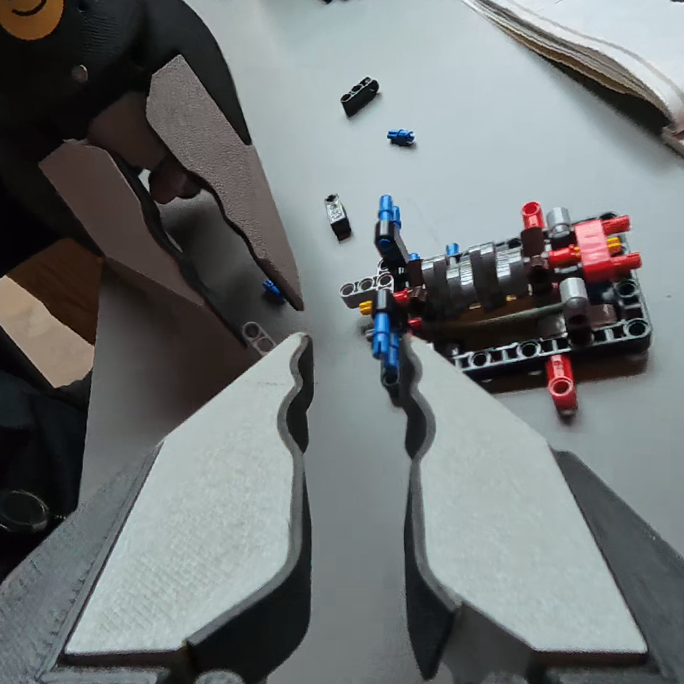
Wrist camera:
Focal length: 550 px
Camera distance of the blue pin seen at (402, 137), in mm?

~284 mm

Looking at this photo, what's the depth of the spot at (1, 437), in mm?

~296 mm

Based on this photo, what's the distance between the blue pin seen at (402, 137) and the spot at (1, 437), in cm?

~26.3 cm

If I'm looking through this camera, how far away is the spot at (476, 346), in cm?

~19.6 cm

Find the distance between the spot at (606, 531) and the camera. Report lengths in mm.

~76 mm

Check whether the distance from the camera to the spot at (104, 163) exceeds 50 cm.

no

